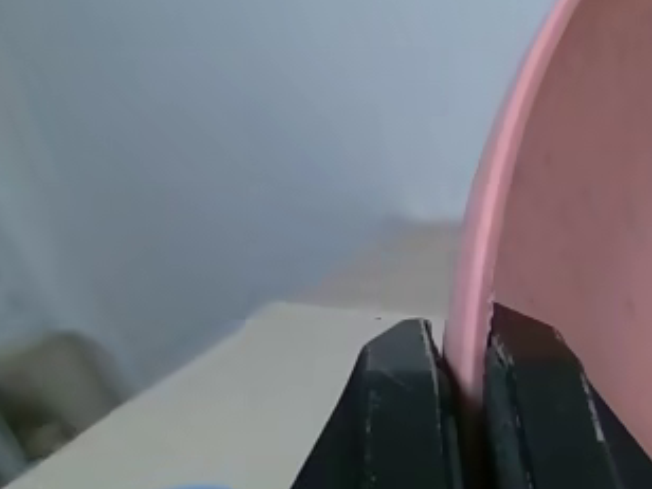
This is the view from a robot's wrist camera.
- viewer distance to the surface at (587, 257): 4.6 in.
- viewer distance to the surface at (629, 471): 2.6 in.
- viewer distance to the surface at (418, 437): 2.7 in.
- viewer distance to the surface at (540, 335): 3.1 in.
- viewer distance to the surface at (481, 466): 3.0 in.
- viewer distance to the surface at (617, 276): 4.7 in.
